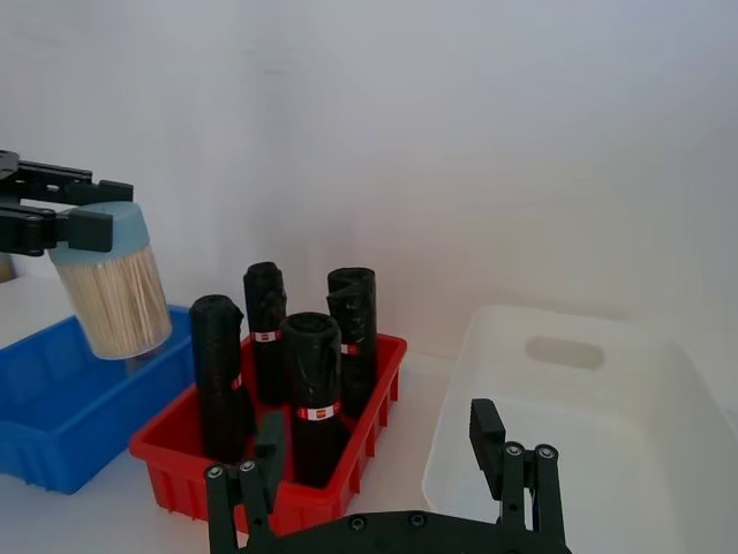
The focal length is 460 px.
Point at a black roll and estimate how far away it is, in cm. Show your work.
Pixel: (226, 409)
Edges: (196, 381), (240, 376)
Size in the image = sqrt((240 - 196)**2 + (381 - 376)**2) = 44 px
Real size ~ 3.7 cm
Depth = focal length * real size / size in the image = 460 * 3.7 / 44 = 38.7 cm
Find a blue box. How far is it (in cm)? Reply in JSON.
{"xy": [54, 404], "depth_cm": 50.8}
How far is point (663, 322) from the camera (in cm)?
50.2
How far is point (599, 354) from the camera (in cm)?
46.7
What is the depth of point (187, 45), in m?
0.576
